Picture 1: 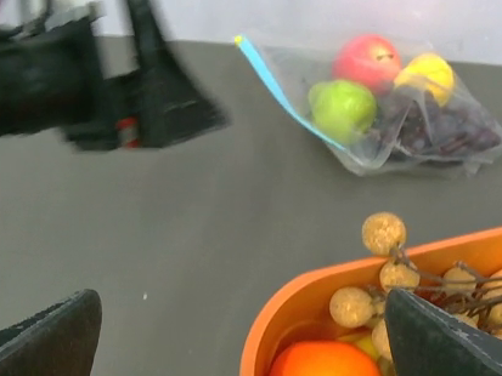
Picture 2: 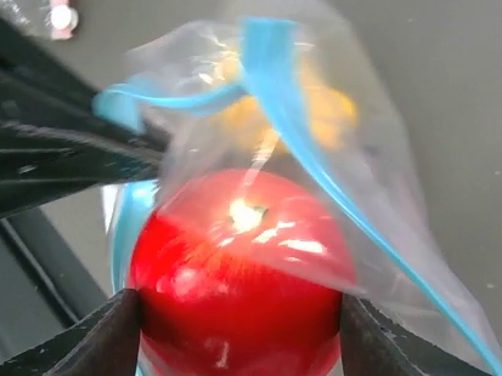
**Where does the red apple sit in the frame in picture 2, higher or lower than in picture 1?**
lower

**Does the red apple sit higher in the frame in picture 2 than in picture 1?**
no

